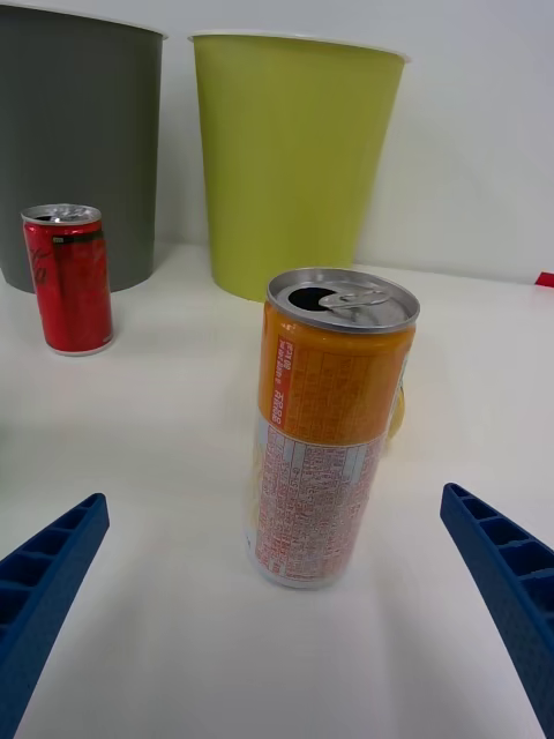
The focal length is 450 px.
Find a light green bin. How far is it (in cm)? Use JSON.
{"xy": [294, 163], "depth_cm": 39.5}
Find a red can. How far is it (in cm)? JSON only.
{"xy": [69, 278], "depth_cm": 32.2}
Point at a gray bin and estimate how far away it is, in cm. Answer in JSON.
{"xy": [81, 151], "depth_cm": 37.7}
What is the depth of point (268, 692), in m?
0.169
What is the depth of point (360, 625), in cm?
19.4
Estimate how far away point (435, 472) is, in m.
0.280
